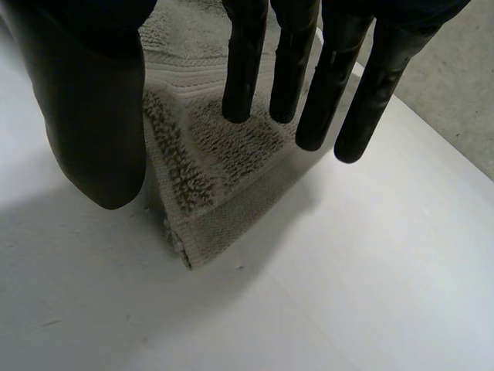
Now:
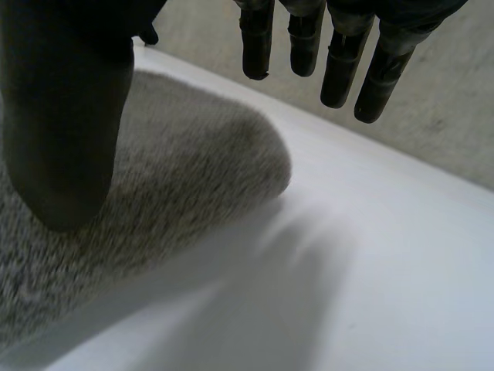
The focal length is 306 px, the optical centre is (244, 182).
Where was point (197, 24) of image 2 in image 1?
out of view
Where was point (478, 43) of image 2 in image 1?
out of view
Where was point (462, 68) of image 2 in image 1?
out of view
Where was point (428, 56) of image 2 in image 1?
out of view
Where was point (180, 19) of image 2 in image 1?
out of view
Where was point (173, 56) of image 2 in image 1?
out of view
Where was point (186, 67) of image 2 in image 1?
out of view
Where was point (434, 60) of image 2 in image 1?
out of view
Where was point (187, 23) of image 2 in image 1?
out of view
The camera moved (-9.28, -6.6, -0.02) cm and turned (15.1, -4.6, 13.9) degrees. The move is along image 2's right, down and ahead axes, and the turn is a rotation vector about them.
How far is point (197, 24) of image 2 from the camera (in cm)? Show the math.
Same point in image 1: out of view, so can't triangulate
Depth by eye ≈ 78.6 cm
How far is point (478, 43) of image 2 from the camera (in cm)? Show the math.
Same point in image 1: out of view, so can't triangulate
Depth by eye ≈ 50.2 cm
